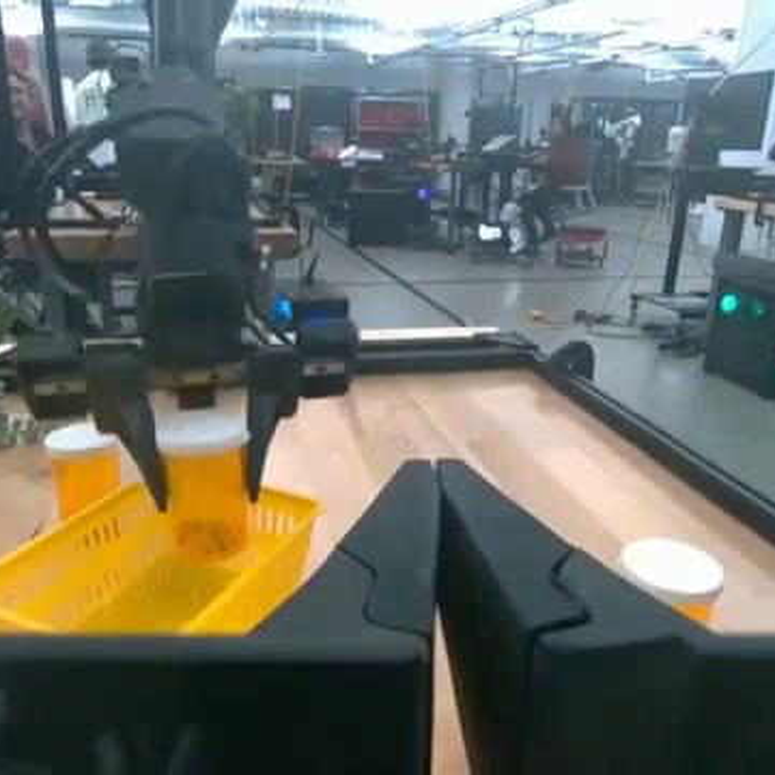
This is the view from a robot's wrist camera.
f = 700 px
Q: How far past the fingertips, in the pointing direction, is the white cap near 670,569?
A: approx. 188mm
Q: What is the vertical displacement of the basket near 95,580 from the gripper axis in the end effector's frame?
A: down: 164mm
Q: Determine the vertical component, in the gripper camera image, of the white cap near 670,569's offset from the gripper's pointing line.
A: down: 143mm
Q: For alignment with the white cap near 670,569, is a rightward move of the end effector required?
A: yes
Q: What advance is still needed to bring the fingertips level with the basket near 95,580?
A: approx. 209mm
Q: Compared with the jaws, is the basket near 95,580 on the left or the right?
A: left
